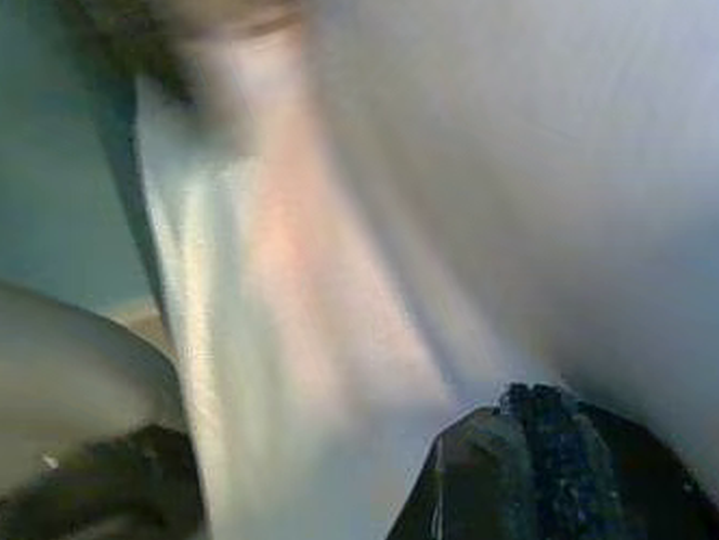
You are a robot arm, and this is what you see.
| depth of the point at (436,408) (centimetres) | 11.0 |
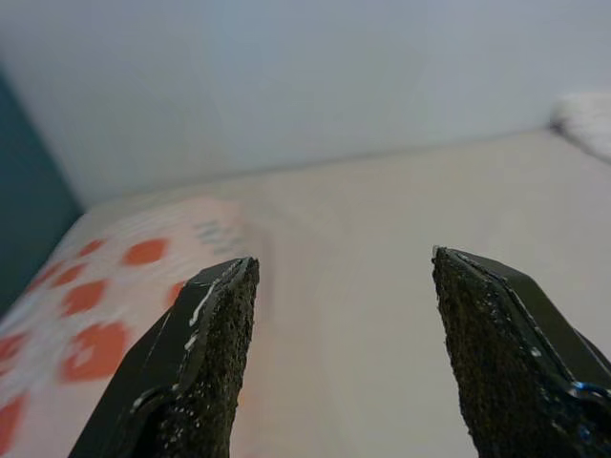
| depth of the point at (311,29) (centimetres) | 84.3 |
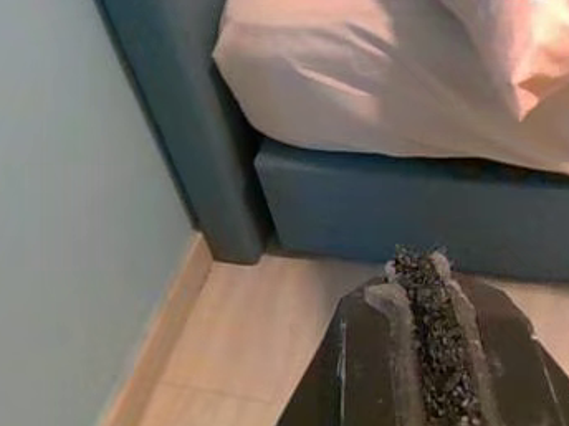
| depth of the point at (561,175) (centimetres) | 76.3 |
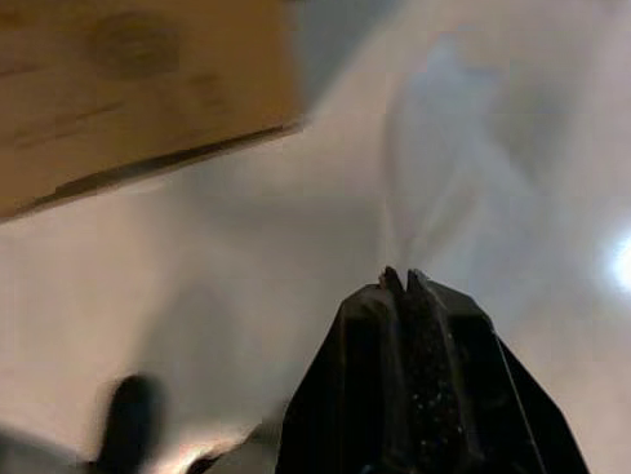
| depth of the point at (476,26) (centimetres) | 82.7 |
